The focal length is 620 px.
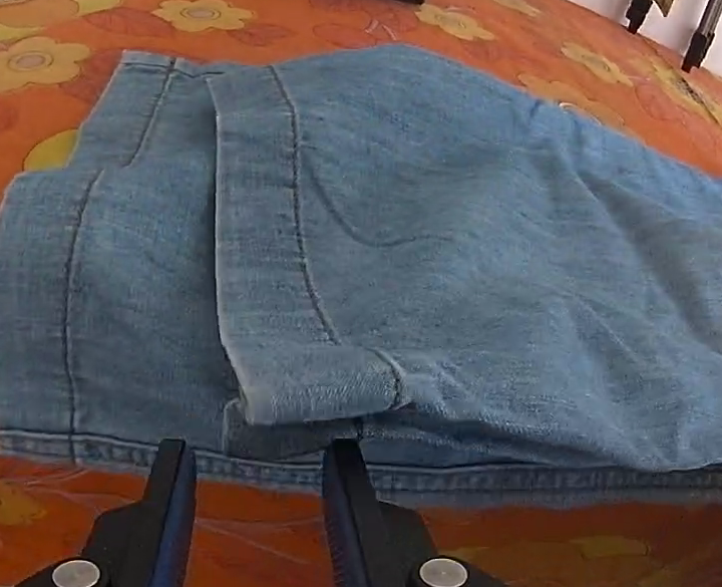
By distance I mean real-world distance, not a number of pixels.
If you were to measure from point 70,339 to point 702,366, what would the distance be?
224 millimetres

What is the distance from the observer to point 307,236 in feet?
0.64

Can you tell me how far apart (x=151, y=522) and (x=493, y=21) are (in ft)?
1.72

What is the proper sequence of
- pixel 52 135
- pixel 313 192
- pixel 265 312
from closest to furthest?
pixel 265 312, pixel 313 192, pixel 52 135

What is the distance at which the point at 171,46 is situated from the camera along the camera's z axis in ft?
1.05

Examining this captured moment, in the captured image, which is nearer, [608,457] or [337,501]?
[337,501]

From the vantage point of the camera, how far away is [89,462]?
0.17 metres

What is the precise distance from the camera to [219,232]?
0.18m

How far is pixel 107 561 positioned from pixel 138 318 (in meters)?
0.10

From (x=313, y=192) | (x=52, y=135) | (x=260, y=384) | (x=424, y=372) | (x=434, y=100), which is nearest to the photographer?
(x=260, y=384)

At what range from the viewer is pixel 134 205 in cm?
17.7

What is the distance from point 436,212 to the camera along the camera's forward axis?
9.10 inches

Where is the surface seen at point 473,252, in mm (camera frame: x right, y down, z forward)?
(41, -15, 220)

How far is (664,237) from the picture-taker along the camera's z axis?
0.29 meters

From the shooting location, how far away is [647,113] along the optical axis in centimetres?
45.1

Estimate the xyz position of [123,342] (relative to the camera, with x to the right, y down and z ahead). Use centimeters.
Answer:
(-6.5, 1.4, 16.2)

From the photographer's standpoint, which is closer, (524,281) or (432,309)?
(432,309)

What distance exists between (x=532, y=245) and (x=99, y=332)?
0.16m

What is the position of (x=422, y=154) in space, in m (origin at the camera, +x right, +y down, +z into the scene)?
(0.027, -0.058, 0.254)

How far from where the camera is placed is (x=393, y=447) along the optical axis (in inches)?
6.30

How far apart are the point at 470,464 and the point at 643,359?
3.26 inches

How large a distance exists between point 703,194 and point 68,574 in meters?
0.40
